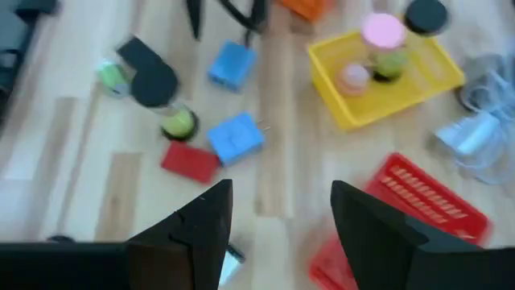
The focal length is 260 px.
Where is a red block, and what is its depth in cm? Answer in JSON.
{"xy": [191, 162], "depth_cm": 29.9}
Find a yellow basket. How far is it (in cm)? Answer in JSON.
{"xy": [433, 76], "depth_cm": 32.9}
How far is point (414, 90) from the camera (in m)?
0.35
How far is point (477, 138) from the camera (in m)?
0.30
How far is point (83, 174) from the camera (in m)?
0.31
